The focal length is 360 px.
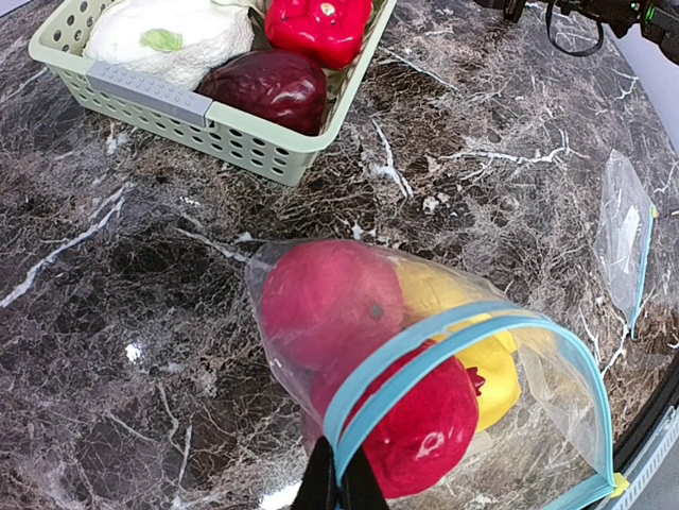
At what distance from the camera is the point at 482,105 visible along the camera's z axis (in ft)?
1.04

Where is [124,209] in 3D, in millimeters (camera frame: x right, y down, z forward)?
(-143, -32, 224)

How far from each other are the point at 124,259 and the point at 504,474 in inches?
13.51

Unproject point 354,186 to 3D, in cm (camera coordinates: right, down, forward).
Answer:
(1.8, -5.2, 26.6)

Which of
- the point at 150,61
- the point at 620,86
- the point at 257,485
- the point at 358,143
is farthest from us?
the point at 620,86

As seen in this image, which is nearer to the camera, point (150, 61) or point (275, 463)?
point (150, 61)

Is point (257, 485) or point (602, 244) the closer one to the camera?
point (257, 485)

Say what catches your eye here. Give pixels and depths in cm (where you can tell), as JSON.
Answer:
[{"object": "pale cabbage", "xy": [171, 36], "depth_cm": 16.6}, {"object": "clear bag", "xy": [625, 227]}]

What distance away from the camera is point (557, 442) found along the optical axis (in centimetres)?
26.7

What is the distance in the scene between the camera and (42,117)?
0.716 ft

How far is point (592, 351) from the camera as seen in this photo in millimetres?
295

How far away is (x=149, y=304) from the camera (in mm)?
217

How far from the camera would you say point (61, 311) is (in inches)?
7.89

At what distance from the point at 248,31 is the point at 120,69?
0.305 ft

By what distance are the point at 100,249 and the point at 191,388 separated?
11.3 centimetres

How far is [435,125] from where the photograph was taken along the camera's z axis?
11.66 inches

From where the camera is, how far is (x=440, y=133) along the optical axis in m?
0.30

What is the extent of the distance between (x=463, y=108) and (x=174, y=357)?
31.9 cm
